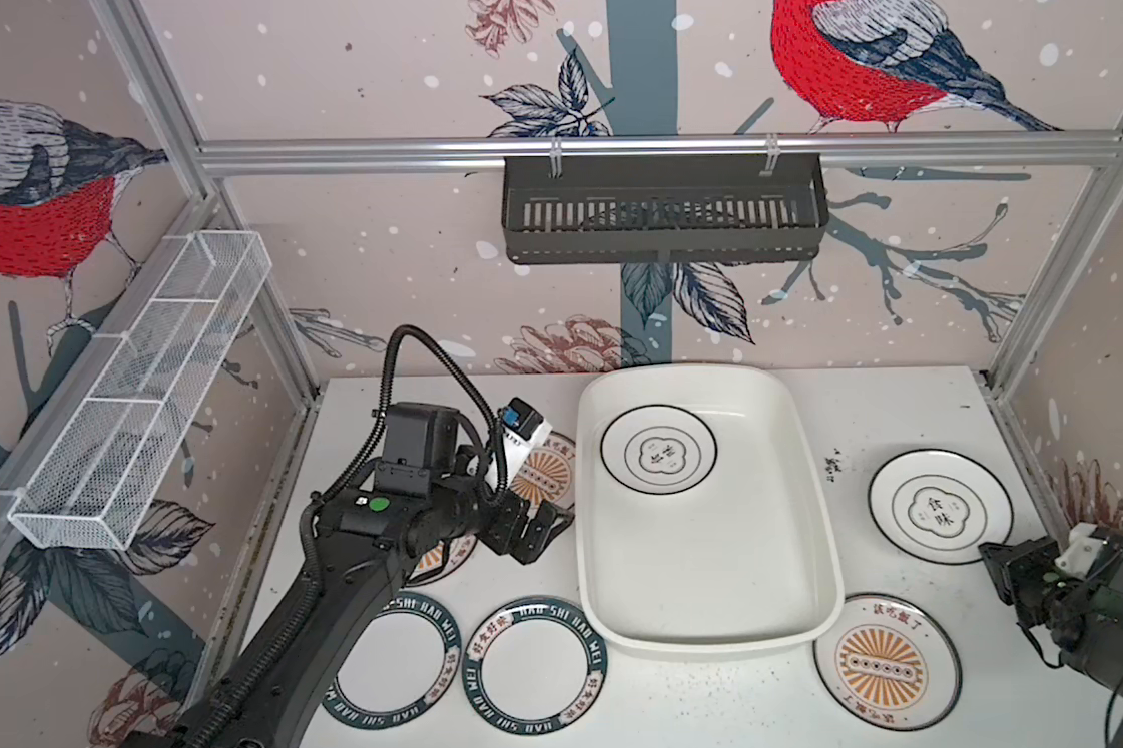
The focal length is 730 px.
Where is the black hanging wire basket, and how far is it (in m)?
(554, 210), 0.956 m
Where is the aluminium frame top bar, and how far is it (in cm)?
(1015, 148), 94.0 cm
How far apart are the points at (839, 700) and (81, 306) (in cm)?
96.3
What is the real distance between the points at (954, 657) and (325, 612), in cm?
75.6
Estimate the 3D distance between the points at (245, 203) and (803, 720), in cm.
100.9
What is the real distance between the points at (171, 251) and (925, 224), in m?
1.010
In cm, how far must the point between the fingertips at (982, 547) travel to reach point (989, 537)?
1.9
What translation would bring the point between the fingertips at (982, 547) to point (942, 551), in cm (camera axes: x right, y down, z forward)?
-4.9, 0.6, 0.4
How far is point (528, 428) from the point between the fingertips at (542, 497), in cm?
13.7
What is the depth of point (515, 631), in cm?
94.6
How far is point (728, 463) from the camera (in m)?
1.109
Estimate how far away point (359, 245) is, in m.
1.077
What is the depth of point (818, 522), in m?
0.958
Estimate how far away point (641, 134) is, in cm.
96.7
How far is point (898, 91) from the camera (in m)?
0.915
